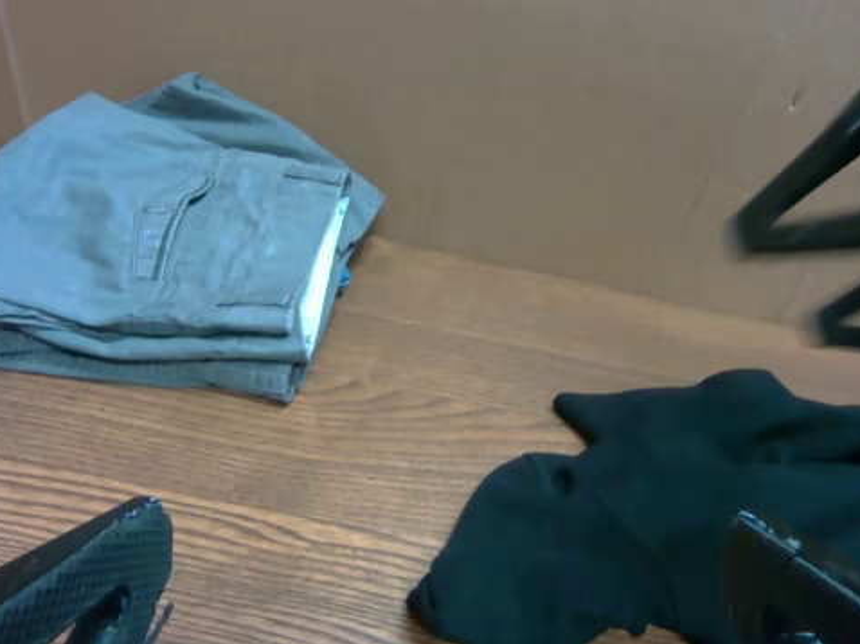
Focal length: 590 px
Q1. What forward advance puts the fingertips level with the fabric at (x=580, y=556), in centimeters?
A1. 12.0 cm

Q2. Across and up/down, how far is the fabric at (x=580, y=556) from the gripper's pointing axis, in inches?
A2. 2.3 in right; 5.4 in down

